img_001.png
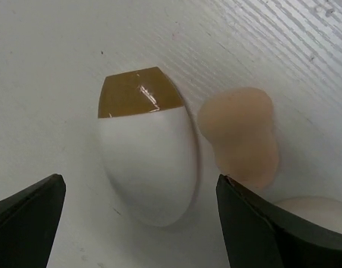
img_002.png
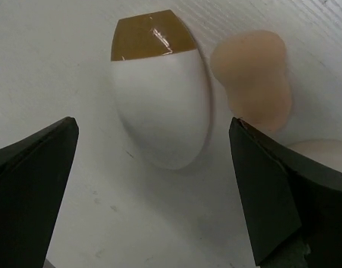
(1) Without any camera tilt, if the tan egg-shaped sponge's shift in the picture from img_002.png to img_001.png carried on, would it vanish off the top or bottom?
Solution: bottom
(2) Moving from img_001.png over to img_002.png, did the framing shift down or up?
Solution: down
